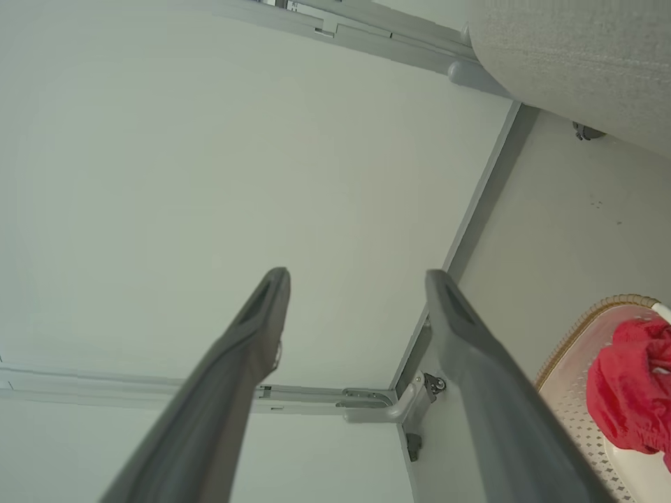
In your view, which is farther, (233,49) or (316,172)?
(316,172)

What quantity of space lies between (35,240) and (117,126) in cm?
35.9

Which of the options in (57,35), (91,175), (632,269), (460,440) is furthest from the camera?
(460,440)

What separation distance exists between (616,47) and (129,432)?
119.1cm

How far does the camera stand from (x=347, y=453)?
93.3 cm

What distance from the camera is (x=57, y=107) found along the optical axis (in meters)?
0.651

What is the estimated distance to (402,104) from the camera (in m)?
0.693

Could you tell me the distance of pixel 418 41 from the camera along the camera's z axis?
641 mm

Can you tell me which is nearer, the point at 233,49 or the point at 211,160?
the point at 233,49

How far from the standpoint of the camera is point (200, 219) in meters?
0.793

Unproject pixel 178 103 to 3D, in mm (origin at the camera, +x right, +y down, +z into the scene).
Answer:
(-303, -288, 666)

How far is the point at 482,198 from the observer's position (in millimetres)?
878

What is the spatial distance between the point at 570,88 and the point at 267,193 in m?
0.610

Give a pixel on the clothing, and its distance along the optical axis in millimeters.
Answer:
[660,412], 303 millimeters

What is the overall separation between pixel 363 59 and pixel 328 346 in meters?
0.760

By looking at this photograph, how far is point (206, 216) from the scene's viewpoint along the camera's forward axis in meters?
0.789

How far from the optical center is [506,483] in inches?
2.31

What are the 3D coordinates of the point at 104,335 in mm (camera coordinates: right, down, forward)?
(-632, 231, 946)
